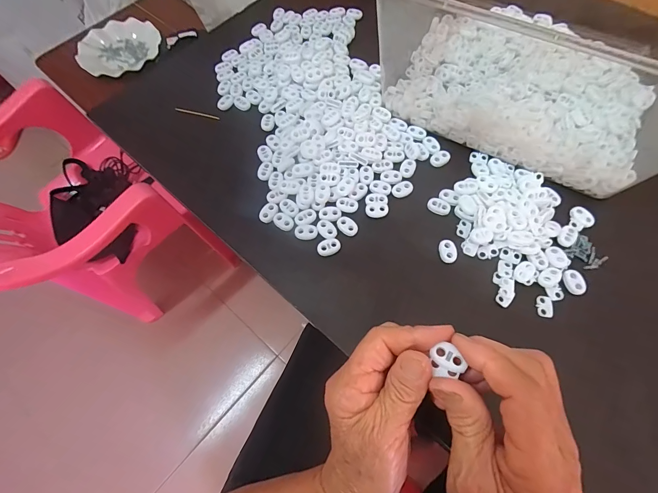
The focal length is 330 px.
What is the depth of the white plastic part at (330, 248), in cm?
31.7
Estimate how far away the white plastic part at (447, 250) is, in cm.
31.1
